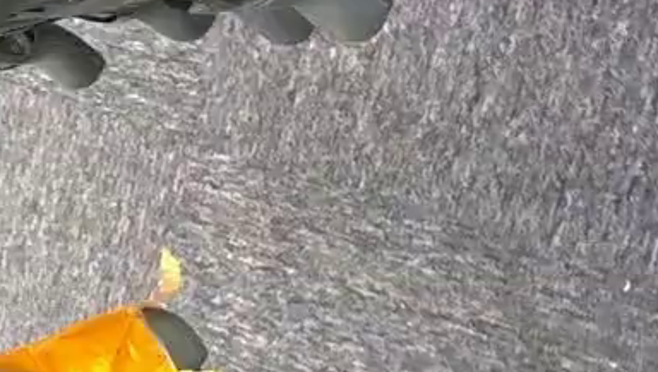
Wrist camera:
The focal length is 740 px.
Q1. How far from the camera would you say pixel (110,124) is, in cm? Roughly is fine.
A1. 79 cm

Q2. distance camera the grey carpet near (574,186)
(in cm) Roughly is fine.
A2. 59 cm

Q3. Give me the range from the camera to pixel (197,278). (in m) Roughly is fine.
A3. 0.74 m

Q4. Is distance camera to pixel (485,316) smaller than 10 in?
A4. nope

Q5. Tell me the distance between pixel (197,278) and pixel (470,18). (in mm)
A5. 354 mm

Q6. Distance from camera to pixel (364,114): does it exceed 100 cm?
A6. nope

